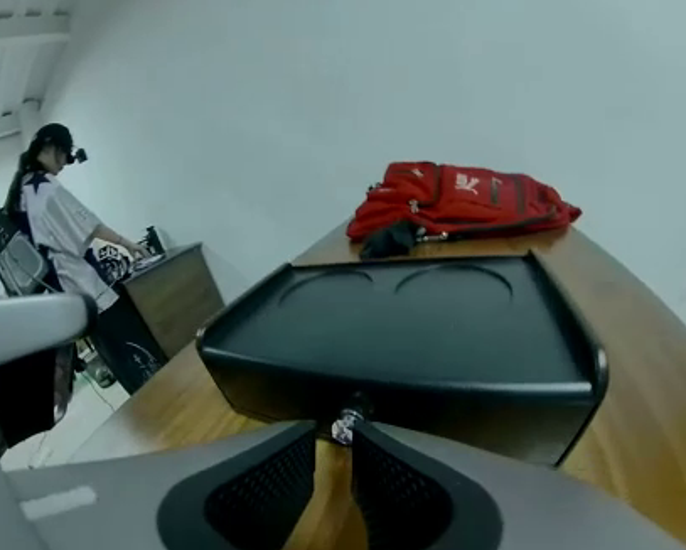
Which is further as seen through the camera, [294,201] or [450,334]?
[294,201]

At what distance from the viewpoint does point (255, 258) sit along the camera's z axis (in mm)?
1156

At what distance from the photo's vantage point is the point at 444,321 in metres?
0.143

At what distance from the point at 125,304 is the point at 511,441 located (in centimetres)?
128.8

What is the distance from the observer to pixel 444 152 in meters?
0.716

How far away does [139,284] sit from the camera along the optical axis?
936mm

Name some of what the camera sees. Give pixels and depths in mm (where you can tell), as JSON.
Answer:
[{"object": "person", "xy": [56, 213]}, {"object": "box", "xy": [401, 324], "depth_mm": 151}, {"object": "knob", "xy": [344, 429]}]

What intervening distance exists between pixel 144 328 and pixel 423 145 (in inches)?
51.68

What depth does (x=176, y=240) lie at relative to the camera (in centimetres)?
130.1

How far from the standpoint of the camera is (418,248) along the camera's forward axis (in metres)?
0.449

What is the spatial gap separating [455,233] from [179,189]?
1.280 metres

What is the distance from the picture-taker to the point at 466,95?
0.621m

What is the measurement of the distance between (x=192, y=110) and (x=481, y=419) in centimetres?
133.3

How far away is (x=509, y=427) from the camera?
0.095 metres

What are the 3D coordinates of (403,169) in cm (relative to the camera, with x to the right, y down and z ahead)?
(15.0, -26.3, 61.1)

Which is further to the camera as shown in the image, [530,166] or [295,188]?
[295,188]

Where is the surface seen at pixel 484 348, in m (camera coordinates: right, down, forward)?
(0.072, 0.036, 0.116)

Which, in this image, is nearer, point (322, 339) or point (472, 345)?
point (472, 345)
